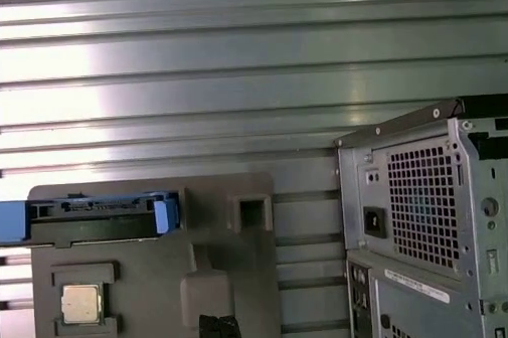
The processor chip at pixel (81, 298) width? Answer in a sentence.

Edge to edge, the processor chip at pixel (81, 298) spans 3.3 centimetres.

